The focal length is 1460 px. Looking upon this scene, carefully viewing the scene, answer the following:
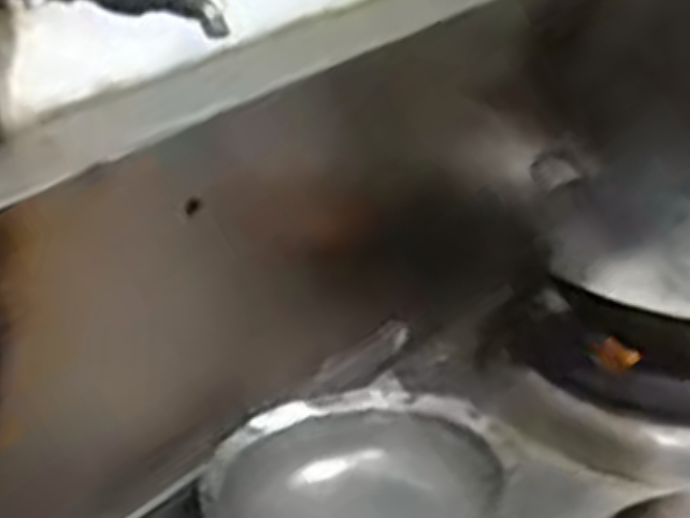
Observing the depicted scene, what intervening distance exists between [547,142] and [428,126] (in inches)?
6.04

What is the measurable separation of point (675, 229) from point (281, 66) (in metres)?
0.552

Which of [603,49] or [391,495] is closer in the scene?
[391,495]

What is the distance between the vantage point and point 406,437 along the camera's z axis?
153.7 cm

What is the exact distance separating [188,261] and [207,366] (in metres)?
0.116

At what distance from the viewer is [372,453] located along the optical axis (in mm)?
1528

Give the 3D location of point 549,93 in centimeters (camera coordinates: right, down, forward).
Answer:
(25.2, -20.5, 178.6)

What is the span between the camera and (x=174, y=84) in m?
1.560

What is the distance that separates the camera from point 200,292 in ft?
5.373

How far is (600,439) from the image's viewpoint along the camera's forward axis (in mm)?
1650

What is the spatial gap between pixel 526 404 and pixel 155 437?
1.358 feet

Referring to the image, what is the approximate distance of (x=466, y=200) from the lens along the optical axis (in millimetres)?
1798

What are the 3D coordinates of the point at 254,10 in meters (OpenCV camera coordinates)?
(-0.095, -0.270, 1.622)

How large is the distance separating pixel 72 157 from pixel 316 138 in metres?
0.400

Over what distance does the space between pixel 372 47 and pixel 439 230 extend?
241 millimetres

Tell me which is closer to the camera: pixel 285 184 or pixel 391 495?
pixel 391 495

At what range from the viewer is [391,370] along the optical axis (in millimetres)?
1785

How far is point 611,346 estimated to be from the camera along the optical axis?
1.706m

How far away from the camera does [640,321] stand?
1.708 m

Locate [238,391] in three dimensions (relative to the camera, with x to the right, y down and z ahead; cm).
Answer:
(-11.2, 14.5, 166.0)
